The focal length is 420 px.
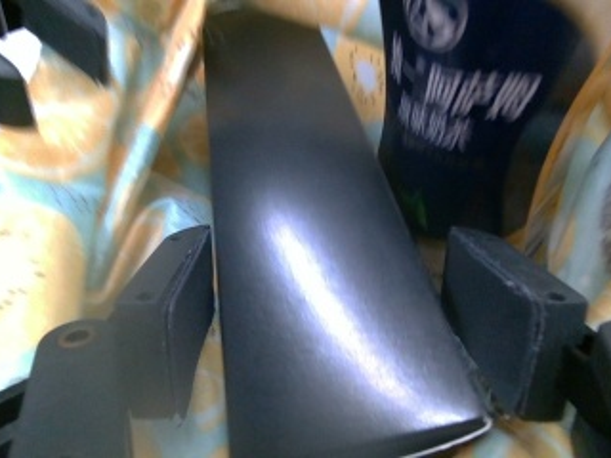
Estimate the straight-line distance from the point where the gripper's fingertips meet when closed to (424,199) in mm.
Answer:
33

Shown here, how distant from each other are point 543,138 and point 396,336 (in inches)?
2.31

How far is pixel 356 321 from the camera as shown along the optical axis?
7.2 cm

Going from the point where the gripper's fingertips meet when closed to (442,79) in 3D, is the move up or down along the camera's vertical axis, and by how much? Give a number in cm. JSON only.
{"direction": "up", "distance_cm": 3.8}

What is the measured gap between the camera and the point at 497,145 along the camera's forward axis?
0.095 m

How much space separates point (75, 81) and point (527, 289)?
15.4 centimetres

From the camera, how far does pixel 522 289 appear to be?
0.071m

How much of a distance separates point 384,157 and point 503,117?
0.100 feet

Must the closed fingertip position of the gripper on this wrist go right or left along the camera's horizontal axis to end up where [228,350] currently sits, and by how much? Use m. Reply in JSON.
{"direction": "left", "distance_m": 0.018}

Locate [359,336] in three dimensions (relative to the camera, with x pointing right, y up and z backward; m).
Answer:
(0.009, -0.018, -0.070)

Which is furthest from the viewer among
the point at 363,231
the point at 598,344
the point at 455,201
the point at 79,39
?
the point at 79,39

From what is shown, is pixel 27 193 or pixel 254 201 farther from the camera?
pixel 27 193

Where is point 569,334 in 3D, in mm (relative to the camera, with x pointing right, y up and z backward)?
(42, -17, -67)

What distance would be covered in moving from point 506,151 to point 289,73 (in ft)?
0.229

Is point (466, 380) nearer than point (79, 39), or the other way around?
point (466, 380)

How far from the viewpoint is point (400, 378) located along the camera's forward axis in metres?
0.066

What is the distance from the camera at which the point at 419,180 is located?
0.115m

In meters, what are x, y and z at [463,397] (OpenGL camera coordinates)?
(0.024, -0.026, -0.063)

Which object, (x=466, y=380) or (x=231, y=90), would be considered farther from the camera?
(x=231, y=90)

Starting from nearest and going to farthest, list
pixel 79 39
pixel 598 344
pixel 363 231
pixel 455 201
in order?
pixel 598 344 → pixel 363 231 → pixel 455 201 → pixel 79 39

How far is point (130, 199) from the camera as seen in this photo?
0.144 metres

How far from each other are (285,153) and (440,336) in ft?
0.178

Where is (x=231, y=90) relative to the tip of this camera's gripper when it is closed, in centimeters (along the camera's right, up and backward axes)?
(-2.8, 4.9, -1.5)

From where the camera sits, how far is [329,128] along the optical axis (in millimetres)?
105

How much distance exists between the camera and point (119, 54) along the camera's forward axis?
0.497 ft

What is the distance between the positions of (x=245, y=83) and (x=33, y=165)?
2.94 inches

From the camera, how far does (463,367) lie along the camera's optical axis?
6.6 centimetres
